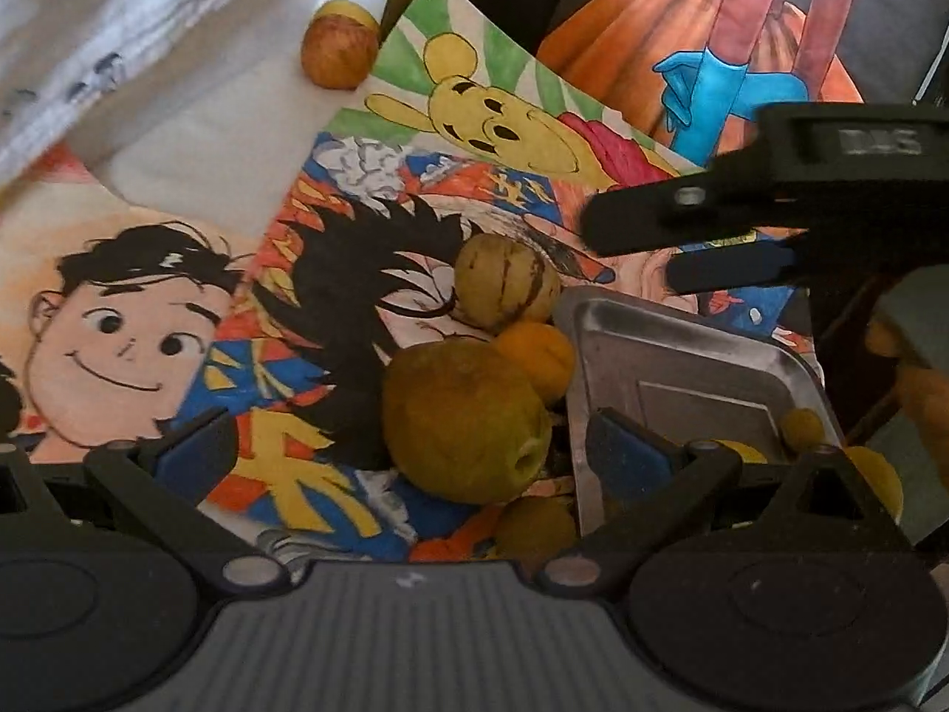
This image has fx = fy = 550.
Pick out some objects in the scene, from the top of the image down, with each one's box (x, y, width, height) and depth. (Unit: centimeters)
1. yellow fruit: [301, 14, 79, 75], 39.8 cm
2. yellow fruit: [454, 233, 108, 100], 23.6 cm
3. metal tray: [555, 287, 288, 246], 27.5 cm
4. yellow fruit: [492, 321, 83, 86], 21.9 cm
5. yellow fruit: [382, 338, 169, 167], 15.6 cm
6. yellow fruit: [780, 408, 47, 47], 24.1 cm
7. yellow fruit: [493, 496, 85, 76], 16.2 cm

